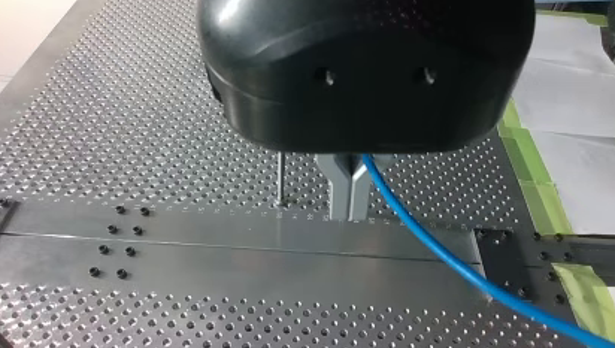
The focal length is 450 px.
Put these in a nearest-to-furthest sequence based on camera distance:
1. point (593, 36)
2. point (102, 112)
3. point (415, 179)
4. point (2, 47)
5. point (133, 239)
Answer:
1. point (133, 239)
2. point (415, 179)
3. point (102, 112)
4. point (593, 36)
5. point (2, 47)

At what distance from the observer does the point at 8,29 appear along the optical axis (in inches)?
66.54

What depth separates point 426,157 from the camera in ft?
2.20

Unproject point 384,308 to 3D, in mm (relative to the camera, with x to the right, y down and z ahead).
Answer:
(85, 149, 496)

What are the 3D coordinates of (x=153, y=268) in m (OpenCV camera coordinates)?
(-0.176, 0.107, 0.518)

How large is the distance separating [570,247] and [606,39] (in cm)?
63.3

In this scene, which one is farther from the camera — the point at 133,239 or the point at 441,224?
the point at 441,224

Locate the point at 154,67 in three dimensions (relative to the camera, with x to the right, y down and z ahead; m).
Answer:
(-0.263, -0.182, 0.792)

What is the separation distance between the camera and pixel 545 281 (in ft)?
1.74

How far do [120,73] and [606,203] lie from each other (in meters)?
0.77

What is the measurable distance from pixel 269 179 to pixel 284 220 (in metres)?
0.07

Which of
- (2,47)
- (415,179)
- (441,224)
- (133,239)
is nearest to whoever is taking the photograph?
(133,239)

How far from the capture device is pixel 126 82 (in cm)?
75.8

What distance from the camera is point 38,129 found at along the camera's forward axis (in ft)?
2.19

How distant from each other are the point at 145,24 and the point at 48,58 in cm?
18.7

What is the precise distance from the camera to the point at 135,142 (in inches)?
26.01

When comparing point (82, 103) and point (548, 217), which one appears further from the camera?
point (82, 103)

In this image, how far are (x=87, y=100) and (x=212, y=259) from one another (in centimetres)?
36.8

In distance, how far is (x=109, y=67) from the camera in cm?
78.5

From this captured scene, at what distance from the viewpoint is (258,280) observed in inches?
20.21

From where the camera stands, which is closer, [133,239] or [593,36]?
[133,239]

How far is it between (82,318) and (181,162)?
0.24m

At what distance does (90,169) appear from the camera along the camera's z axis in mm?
618
